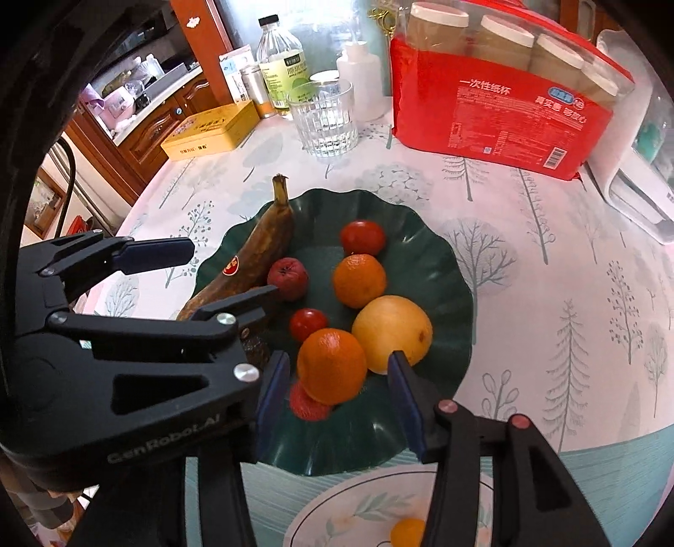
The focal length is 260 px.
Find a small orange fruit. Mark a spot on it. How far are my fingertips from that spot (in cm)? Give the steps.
Where the fingertips would meet: at (340, 360), depth: about 12.9 cm
Small orange fruit: at (359, 278), depth: about 17.6 cm
Forward = object depth - fingertip depth = 17.6 - 12.9 = 4.7 cm
Right of the fingertips: about 1.3 cm
Down from the fingertips: about -4.4 cm
Total distance = sqrt(forward^2 + right^2 + down^2) = sqrt(4.7^2 + 1.3^2 + (-4.4)^2) = 6.6 cm
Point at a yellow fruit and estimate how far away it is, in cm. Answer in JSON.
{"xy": [391, 323], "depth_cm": 15.0}
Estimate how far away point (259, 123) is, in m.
0.378
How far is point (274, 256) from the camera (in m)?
0.212
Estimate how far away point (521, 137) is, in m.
0.203
